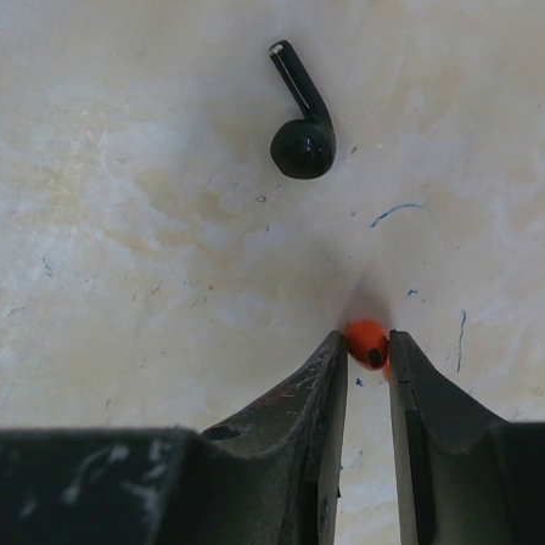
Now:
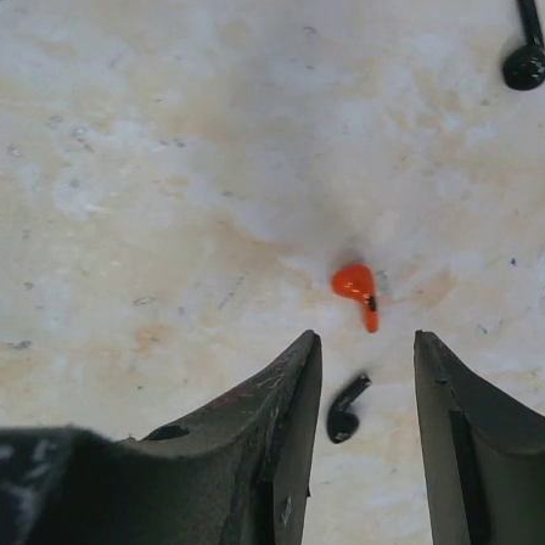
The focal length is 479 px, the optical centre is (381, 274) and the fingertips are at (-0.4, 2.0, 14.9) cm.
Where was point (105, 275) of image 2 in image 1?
out of view
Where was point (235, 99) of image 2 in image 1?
out of view
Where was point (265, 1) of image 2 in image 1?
out of view
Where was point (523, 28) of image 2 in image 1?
[292, 94]
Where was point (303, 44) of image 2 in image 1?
out of view
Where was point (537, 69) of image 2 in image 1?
[314, 152]
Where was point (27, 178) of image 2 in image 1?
out of view
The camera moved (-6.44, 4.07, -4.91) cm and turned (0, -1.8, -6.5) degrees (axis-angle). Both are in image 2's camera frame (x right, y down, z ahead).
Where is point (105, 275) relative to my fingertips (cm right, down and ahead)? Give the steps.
In image 1: out of view, so can't triangulate
Estimated depth ≈ 16.3 cm
Right of the camera = (x - centre x) × depth / focal length = (105 - 381) × 16.3 / 479 = -9.4 cm
Down from the camera = (y - centre y) × depth / focal length = (275 - 274) × 16.3 / 479 = 0.0 cm
From the fingertips = (right, down, depth) - fingertips = (-9.4, 0.0, 16.3) - (-0.4, 2.0, 14.9) = (-9.0, -2.0, 1.4) cm
If I closed now, would that point be between the fingertips? no
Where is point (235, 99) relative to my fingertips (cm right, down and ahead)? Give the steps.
In image 1: out of view, so can't triangulate
Estimated depth ≈ 15.4 cm
Right of the camera = (x - centre x) × depth / focal length = (235 - 381) × 15.4 / 479 = -4.7 cm
Down from the camera = (y - centre y) × depth / focal length = (99 - 274) × 15.4 / 479 = -5.6 cm
From the fingertips = (right, down, depth) - fingertips = (-4.7, -5.6, 15.4) - (-0.4, 2.0, 14.9) = (-4.3, -7.6, 0.5) cm
If I closed now, would that point be between the fingertips? no
